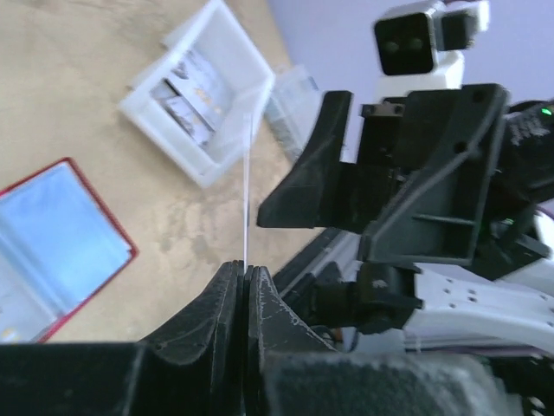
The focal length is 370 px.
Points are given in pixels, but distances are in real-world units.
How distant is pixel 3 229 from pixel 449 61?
0.327m

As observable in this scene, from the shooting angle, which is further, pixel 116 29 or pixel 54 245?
pixel 116 29

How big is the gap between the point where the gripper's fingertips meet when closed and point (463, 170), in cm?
13.6

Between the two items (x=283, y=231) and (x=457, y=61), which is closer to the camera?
(x=457, y=61)

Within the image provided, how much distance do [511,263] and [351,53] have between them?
522 mm

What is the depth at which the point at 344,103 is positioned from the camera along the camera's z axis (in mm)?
262

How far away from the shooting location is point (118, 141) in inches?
13.96

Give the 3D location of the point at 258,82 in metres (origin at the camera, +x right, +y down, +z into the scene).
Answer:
(-0.024, -0.160, 0.477)

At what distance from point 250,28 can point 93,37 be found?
1.084ft

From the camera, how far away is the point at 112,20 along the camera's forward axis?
0.387 m

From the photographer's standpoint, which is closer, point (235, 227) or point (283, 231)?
point (235, 227)

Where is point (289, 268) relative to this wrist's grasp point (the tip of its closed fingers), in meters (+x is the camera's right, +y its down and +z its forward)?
(0.030, 0.061, 0.389)

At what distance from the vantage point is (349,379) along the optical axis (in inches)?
1.25

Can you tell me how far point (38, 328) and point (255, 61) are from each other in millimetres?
366

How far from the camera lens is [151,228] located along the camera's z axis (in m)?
0.361

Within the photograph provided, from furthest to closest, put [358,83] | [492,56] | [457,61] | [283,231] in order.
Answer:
1. [358,83]
2. [492,56]
3. [283,231]
4. [457,61]

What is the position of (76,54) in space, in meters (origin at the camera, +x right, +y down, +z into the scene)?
(-0.188, -0.144, 0.341)

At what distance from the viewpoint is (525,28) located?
1.875ft

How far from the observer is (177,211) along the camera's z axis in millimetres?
393

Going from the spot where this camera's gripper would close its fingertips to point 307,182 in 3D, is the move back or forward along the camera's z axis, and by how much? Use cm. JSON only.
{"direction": "forward", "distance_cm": 9.2}

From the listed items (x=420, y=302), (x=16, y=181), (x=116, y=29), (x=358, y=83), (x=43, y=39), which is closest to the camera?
(x=16, y=181)

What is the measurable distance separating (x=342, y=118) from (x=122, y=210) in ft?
0.704

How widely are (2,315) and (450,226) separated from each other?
11.31 inches

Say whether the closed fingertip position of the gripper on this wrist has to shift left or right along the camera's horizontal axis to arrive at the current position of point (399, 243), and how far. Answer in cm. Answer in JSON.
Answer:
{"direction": "right", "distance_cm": 7.2}

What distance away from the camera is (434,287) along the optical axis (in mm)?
455

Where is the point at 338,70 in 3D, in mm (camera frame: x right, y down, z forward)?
(121, -269, 733)

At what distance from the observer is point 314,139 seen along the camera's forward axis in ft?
0.835
